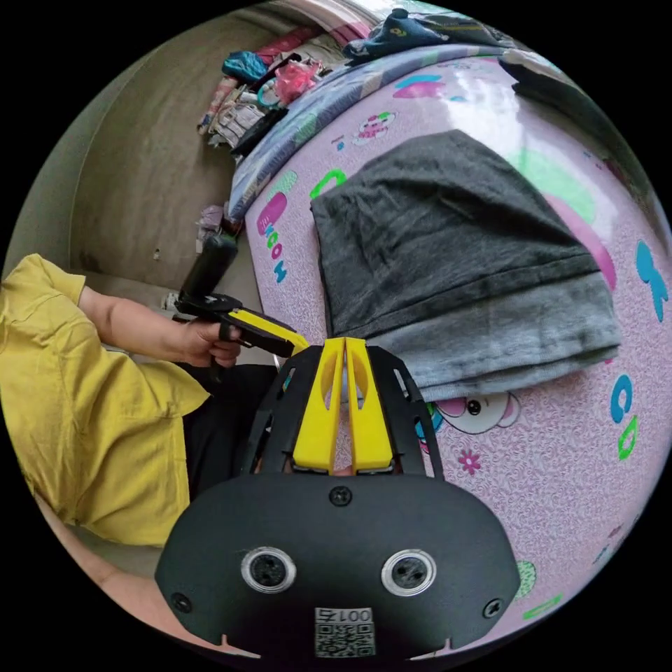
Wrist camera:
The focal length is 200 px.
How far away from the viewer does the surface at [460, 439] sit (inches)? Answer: ~5.3 in
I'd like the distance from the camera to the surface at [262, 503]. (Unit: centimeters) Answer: ~4.1 cm
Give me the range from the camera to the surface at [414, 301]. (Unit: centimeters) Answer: ~15.0 cm
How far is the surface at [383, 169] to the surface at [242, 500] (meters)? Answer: ~0.285 m
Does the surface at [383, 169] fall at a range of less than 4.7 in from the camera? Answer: no
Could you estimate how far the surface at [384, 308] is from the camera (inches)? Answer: ~6.7 in
